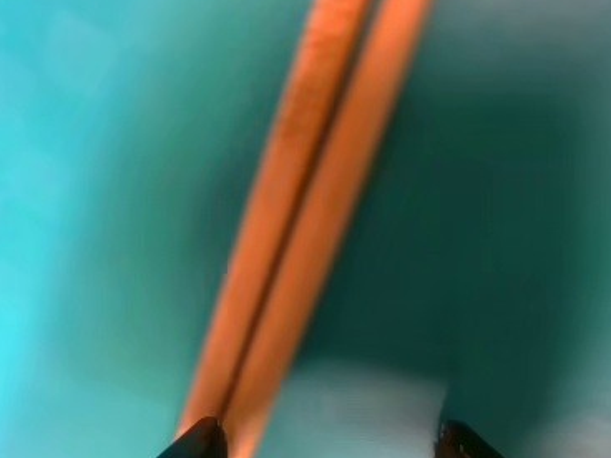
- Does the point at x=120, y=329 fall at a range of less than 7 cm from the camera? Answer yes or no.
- No.
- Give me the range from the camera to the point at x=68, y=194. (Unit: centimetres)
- Estimated at 10 cm.
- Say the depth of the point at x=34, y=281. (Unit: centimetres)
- 11 cm.
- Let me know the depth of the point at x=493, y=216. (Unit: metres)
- Roughly 0.08 m.
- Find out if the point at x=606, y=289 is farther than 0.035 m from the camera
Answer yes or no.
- Yes.
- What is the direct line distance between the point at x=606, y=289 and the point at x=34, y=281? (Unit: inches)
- About 4 in.
